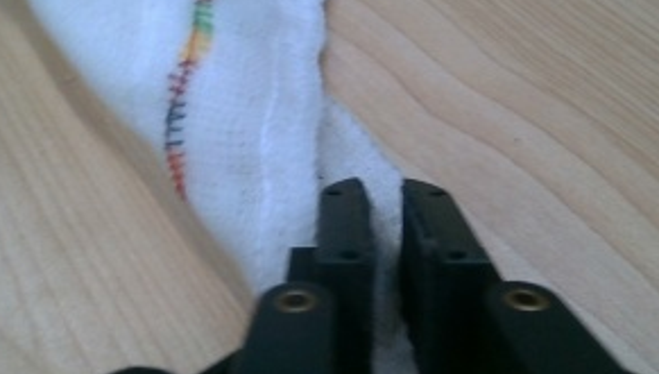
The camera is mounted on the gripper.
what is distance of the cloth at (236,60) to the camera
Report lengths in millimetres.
Estimated at 102 mm.

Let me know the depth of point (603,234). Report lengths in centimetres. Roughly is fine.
Looks like 12 cm.

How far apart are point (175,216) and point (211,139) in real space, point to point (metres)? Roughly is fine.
I'd say 0.03 m.

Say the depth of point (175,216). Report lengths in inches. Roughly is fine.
About 5 in from the camera.

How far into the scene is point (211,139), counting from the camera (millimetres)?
That's 93 mm.

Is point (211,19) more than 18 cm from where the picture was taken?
No.

